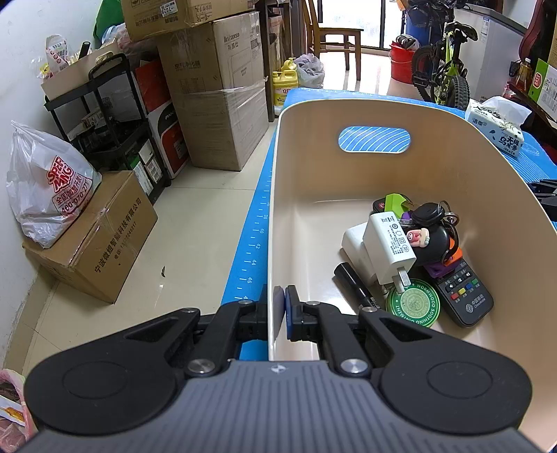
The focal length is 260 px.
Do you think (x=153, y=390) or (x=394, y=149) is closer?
(x=153, y=390)

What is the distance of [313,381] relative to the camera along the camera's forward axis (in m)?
0.053

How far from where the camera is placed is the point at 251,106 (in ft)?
3.381

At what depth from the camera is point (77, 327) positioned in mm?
652

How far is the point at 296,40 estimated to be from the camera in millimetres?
1746

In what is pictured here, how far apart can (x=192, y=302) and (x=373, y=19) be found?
3280 mm

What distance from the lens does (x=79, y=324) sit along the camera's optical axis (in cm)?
66.1

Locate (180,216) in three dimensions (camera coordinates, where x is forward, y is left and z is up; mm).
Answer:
(959, 389, 46)

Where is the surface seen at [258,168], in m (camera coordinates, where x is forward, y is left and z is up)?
(1.105, 0.095, 0.257)

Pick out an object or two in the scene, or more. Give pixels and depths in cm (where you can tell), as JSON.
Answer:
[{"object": "bicycle", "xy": [446, 69], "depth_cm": 75.1}, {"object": "white charger", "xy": [390, 247], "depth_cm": 18.1}, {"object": "beige bin", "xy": [275, 208]}, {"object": "black marker", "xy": [355, 282], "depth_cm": 22.1}, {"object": "black remote", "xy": [467, 293], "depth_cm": 18.8}, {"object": "round green tin", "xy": [414, 303], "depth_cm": 19.5}]

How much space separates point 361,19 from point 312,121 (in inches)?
124.15

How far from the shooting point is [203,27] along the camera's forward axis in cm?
61.8

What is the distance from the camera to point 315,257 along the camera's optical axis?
0.835 ft

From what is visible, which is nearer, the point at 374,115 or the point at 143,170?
the point at 374,115

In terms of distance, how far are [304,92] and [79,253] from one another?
28.71 inches

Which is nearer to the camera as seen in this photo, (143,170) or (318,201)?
(318,201)

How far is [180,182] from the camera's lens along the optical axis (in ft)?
3.567

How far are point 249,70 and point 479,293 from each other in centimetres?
107.7
